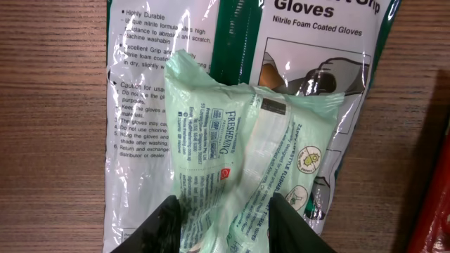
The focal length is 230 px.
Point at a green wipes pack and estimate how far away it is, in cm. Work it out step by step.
Position in the image: (250, 133)
Endpoints: (171, 148), (311, 186)
Size in pixels = √((311 - 171)² + (186 - 148)²) = 145 px
Real size ≈ 6.3 cm
Depth = focal length × real size / size in pixels = 230 × 6.3 / 145 = 10.0 cm
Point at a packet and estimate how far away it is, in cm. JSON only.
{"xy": [300, 49], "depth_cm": 10.5}
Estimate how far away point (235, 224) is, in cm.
10.1
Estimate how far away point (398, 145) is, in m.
0.128
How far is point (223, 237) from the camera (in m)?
0.102
